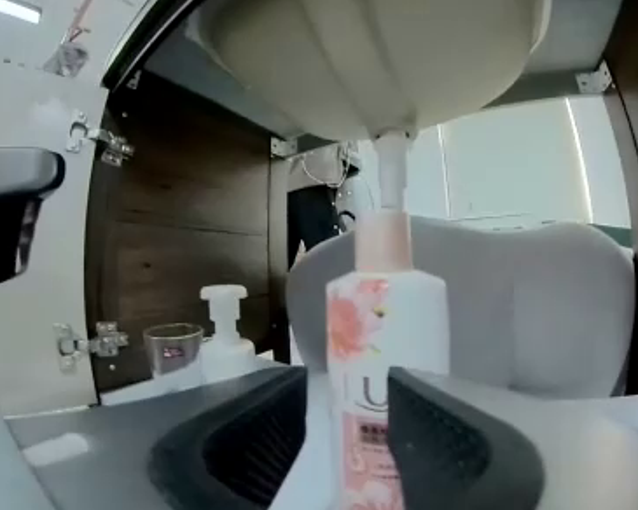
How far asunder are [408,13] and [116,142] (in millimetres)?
443

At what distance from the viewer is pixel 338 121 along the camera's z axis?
1.201 feet

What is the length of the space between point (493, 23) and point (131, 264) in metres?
0.595

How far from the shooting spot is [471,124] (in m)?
2.568

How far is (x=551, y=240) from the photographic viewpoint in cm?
26.1

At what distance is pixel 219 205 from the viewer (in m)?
0.529

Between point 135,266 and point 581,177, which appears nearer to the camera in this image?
point 135,266

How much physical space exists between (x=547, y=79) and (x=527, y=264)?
37.9cm

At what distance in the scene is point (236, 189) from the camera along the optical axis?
1.860ft

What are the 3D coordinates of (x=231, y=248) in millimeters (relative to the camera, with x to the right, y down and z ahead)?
(-186, -12, 554)

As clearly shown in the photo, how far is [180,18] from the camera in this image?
213 mm

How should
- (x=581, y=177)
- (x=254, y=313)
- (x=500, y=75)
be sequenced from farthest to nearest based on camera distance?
(x=581, y=177) > (x=254, y=313) > (x=500, y=75)

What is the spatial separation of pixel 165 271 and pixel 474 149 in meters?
3.195

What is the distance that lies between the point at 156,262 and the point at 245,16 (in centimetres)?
39.1

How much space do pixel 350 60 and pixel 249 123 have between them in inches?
15.99

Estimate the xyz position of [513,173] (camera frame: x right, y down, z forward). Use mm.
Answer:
(2102, -867, 2351)

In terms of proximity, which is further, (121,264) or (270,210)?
(270,210)

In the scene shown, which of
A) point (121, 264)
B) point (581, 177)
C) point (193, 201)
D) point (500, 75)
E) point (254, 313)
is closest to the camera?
point (500, 75)

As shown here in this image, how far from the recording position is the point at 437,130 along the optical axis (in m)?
2.769

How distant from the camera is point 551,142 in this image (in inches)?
81.82

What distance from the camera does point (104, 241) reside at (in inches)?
13.75

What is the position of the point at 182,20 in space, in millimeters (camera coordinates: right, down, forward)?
(-161, -259, 218)

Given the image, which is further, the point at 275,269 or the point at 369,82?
the point at 275,269
